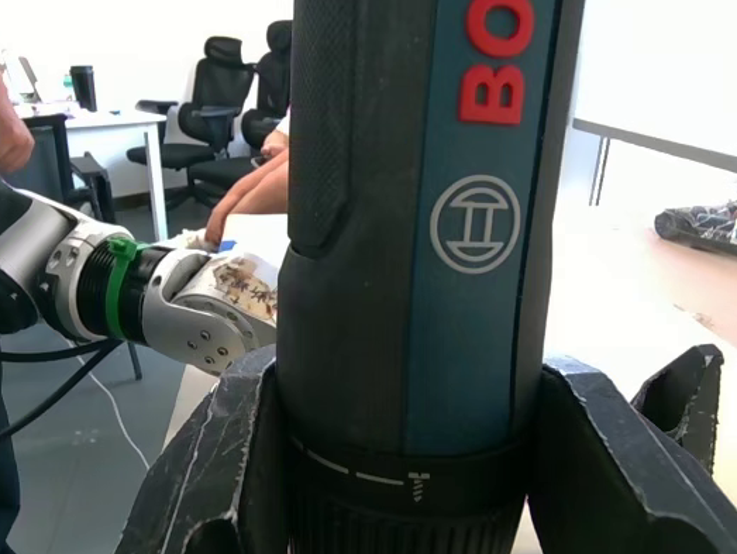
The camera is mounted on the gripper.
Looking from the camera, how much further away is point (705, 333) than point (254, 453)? 36.0 cm.
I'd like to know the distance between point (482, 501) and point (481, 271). 3.3 cm.
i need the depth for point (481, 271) 6.5 cm.
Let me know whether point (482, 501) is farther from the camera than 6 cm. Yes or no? Yes.
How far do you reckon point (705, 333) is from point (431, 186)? 44.4 cm.
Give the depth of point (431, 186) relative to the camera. 6.2 cm.
